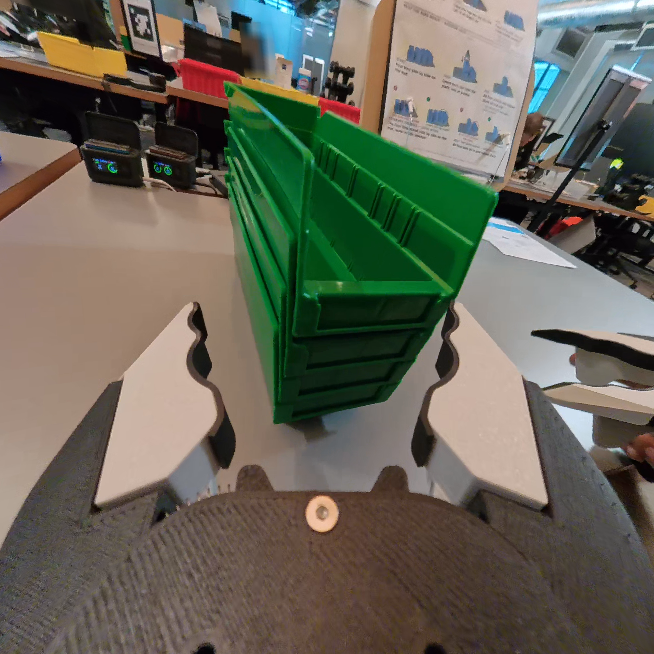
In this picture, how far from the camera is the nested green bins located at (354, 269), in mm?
247 millimetres
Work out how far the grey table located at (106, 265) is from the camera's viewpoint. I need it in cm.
31.3 centimetres
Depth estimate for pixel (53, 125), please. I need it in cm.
160.7 centimetres
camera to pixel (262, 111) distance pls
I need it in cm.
15.6 centimetres
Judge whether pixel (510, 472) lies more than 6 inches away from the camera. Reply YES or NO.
NO
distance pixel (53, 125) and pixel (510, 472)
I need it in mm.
2557 millimetres
